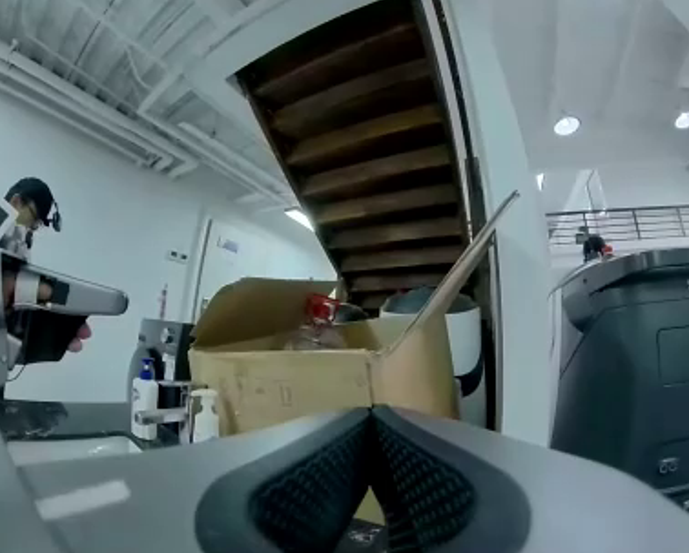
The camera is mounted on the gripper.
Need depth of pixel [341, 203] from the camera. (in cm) Maybe 218.0 cm.
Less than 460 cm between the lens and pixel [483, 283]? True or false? True.
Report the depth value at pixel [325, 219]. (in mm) Estimated at 2247 mm.
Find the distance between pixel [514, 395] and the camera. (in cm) About 45.8 cm from the camera.
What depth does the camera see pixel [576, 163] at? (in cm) That's 381.6 cm.
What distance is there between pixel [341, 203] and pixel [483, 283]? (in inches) About 52.4 in apart.
